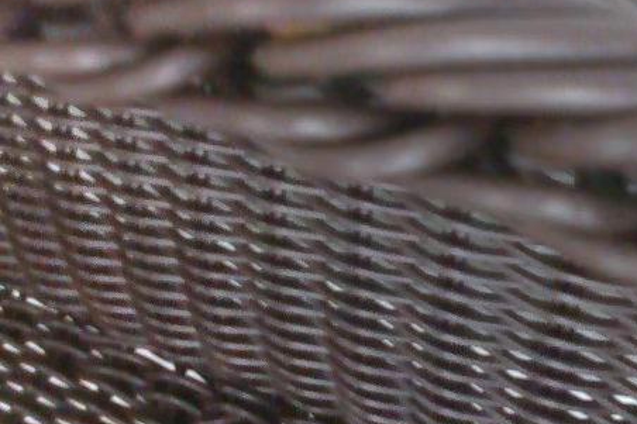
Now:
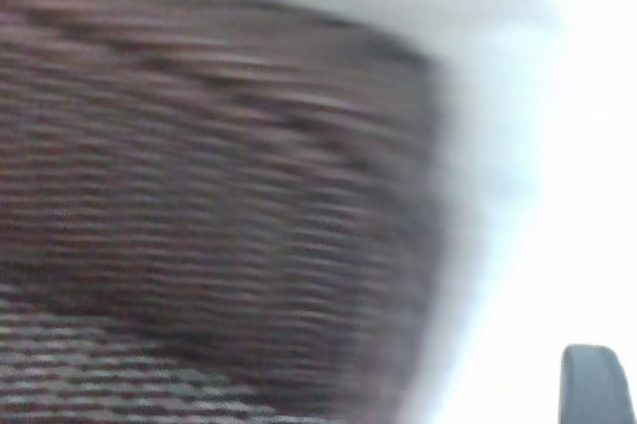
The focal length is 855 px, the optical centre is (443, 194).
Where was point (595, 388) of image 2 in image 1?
on the gripper
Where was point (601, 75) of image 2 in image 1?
out of view
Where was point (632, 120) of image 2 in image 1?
out of view
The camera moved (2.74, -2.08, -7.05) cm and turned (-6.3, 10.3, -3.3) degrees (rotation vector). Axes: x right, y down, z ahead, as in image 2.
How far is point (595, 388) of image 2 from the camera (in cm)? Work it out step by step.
In image 1: it moves with the camera, so can't triangulate
Depth ≈ 11.0 cm
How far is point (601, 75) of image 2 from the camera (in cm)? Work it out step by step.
In image 1: out of view, so can't triangulate
Depth ≈ 25.8 cm
